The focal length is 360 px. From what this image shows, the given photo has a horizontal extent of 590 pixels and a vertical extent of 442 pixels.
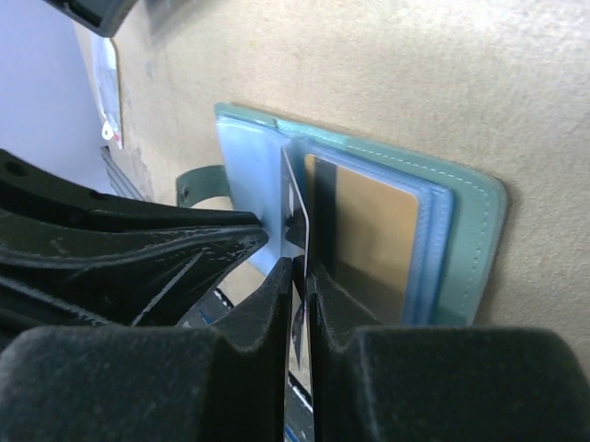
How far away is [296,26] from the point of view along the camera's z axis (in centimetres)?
13.6

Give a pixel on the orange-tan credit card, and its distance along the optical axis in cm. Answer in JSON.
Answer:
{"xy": [369, 239], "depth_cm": 13.1}

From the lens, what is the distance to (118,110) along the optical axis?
1.426 feet

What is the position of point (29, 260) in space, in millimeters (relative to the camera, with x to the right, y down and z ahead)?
(-93, 12, 122)

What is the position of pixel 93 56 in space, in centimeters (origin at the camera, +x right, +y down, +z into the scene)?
(-25.4, -20.7, 43.8)

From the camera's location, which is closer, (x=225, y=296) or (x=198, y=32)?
(x=198, y=32)

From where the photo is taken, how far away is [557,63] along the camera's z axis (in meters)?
0.074

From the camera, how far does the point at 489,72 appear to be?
0.086 metres

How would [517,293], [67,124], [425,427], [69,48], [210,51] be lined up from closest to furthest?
[425,427], [517,293], [210,51], [69,48], [67,124]

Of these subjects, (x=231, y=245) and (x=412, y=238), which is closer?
(x=412, y=238)

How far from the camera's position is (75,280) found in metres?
0.145

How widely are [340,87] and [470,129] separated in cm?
5.1

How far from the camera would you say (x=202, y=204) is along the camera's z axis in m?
0.287

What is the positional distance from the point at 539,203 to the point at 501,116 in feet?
0.075

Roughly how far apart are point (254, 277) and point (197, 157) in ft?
0.327

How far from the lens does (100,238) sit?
14.7 cm

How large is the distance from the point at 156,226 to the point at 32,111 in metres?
0.552

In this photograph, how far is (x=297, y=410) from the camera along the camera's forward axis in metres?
0.261
